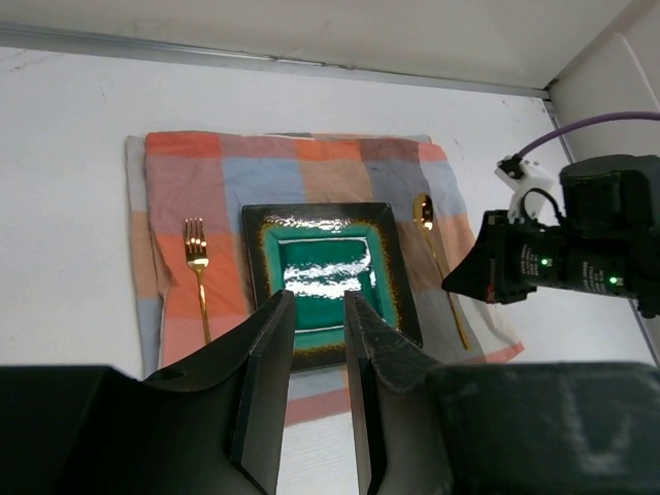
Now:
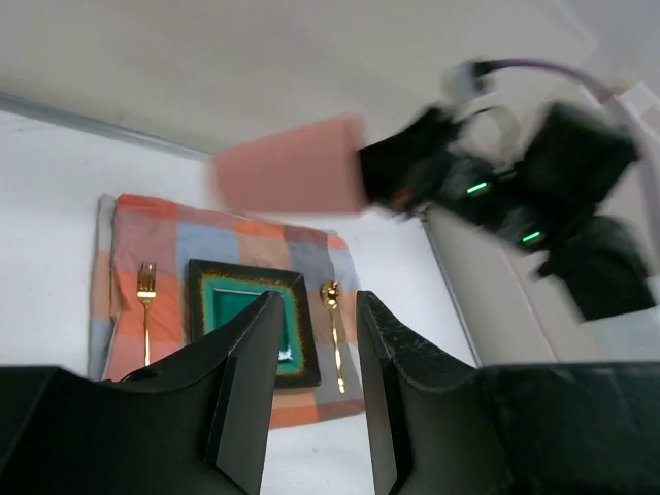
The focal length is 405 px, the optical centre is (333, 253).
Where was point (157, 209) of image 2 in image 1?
[195, 146]
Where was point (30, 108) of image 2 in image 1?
[25, 36]
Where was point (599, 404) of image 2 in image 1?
on the gripper
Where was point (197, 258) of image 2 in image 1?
[252, 204]
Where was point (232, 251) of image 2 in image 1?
[296, 186]
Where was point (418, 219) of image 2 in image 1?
[538, 99]
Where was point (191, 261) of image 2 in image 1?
[244, 209]
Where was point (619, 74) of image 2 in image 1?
out of view
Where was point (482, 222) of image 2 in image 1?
moved
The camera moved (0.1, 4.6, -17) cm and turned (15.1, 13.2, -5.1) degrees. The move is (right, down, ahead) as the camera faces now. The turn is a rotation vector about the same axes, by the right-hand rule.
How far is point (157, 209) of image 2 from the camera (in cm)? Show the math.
Match in image 1: (195, 146)
Lens distortion: small
Without the rotation = (195, 146) rotated by (-15.1, -13.2, 5.1) degrees = (94, 233)
Disparity in x = 94 - 157 = -63 px
Pixels from centre = 94 - 333 = -239 px
Depth = (focal length * move right - pixels from centre * move ahead) / disparity = (405 * 0.1 - (-239) * (-17)) / (-63) = (40.5 - 4063) / (-63) = -4022.5 / (-63) = 63.8 cm
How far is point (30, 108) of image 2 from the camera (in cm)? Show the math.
Match in image 1: (25, 36)
Lens distortion: small
Without the rotation = (25, 36) rotated by (-15.1, -13.2, 5.1) degrees = (-82, 96)
Disparity in x = -82 - 30 = -112 px
Pixels from centre = -82 - 333 = -415 px
Depth = (focal length * move right - pixels from centre * move ahead) / disparity = (405 * 0.1 - (-415) * (-17)) / (-112) = (40.5 - 7055) / (-112) = -7014.5 / (-112) = 62.6 cm
